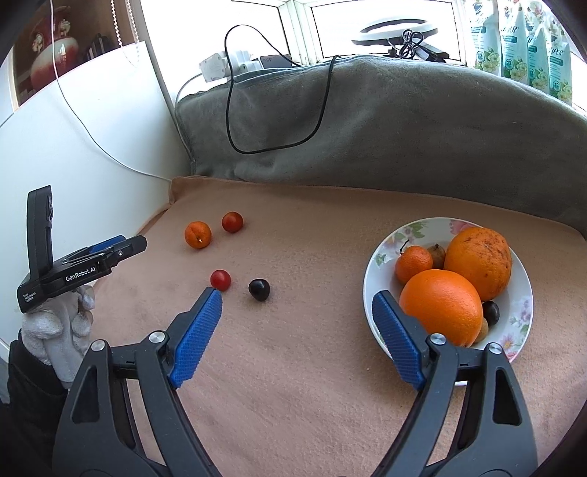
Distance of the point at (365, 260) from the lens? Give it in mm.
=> 239 mm.
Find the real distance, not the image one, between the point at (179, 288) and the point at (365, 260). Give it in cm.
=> 23.7 cm.
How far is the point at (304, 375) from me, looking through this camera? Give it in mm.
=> 163 mm.
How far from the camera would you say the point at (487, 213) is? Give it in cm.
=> 22.0 cm.
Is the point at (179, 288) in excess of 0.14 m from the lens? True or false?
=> True.
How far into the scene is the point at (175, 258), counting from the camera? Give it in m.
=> 0.313 m.
